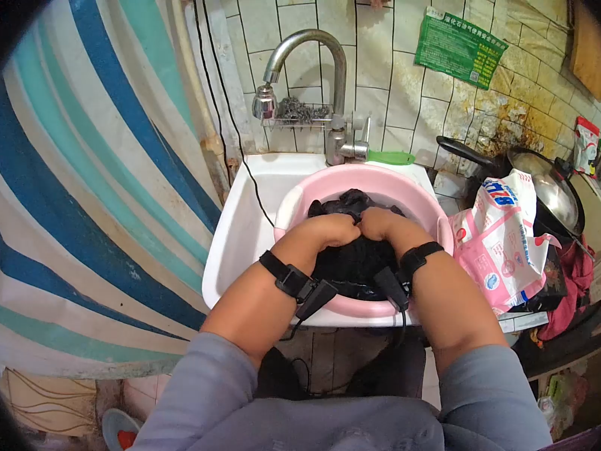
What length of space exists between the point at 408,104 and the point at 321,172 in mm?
260

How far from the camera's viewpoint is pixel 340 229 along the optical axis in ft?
1.132

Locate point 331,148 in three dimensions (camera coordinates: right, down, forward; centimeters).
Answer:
(6.8, -17.7, 50.5)

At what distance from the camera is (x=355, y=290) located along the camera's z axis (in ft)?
1.342

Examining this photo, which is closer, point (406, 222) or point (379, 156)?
point (406, 222)

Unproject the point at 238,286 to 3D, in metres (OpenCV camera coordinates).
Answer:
(-0.084, 0.081, 0.297)

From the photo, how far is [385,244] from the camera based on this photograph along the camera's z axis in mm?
393

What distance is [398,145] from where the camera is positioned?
1.715ft

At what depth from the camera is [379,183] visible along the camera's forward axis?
19.88 inches

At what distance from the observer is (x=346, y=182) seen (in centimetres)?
52.3

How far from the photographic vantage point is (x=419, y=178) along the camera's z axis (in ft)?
1.729

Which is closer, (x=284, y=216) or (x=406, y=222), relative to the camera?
(x=406, y=222)

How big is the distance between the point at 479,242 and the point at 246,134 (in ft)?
1.916

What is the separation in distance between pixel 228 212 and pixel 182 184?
12.5 centimetres

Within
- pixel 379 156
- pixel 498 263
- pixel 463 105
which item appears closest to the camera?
pixel 498 263

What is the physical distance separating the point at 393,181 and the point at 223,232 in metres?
0.384

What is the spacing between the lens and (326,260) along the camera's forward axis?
16.54 inches

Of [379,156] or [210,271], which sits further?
[379,156]

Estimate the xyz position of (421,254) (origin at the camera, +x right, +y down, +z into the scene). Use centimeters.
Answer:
(17.1, 4.0, 29.3)

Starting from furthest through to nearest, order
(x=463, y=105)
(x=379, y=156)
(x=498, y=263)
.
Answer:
1. (x=379, y=156)
2. (x=463, y=105)
3. (x=498, y=263)

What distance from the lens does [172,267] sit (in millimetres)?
341

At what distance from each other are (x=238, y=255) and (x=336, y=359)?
0.817 m

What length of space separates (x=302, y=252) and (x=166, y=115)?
0.361 meters
